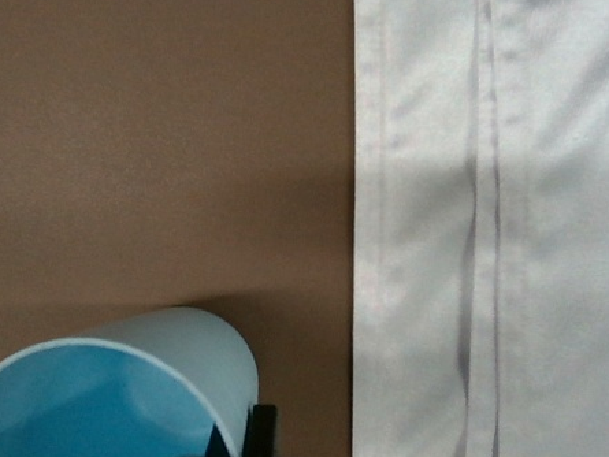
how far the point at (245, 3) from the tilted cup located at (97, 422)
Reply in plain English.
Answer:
About 0.162 m apart.
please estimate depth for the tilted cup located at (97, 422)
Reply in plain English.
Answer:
About 0.186 m.
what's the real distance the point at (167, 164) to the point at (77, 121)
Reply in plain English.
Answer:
Estimated: 0.038 m.
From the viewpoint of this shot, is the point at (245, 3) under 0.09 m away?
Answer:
Nope
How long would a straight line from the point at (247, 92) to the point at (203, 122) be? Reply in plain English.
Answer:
Just about 0.020 m.
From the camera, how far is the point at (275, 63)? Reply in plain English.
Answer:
0.197 m, roughly.
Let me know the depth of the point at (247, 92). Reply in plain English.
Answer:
0.198 m, roughly.
